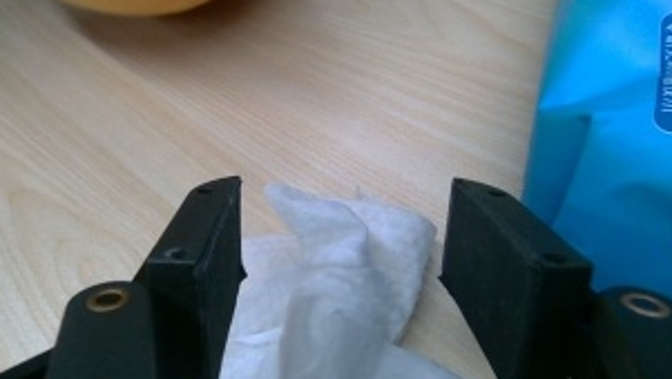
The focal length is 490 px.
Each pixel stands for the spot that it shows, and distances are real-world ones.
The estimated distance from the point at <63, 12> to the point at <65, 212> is 140 mm.
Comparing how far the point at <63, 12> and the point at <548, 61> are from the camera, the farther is the point at <63, 12>.
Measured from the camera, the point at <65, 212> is 173 mm away.
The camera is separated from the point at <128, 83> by 211 mm.
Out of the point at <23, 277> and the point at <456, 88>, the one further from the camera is the point at <456, 88>.
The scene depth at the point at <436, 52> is 204 mm.
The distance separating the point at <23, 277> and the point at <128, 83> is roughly 95 mm.
